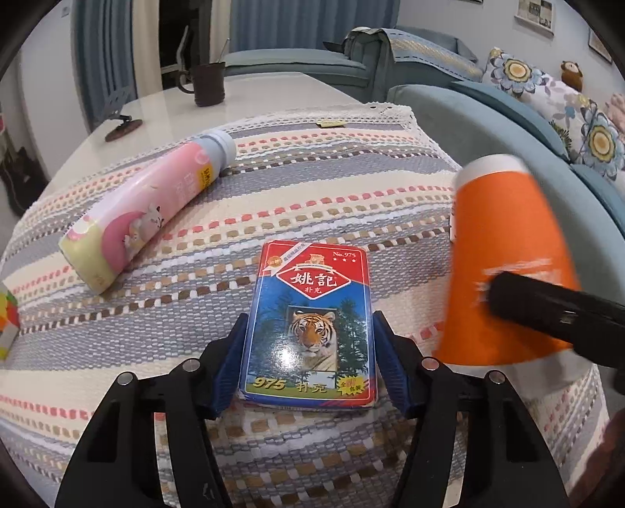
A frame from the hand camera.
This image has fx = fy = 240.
* **pixel 218,87 ↔ the striped woven cloth at 350,188 distance:** 40.8 centimeters
* **the pink bottle depth (from camera):** 13.2 centimeters
* **lens-to-pixel 199,148 distance:** 16.6 centimeters
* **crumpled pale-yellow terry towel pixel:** No crumpled pale-yellow terry towel visible
* **pixel of the dark mug:** 209,84
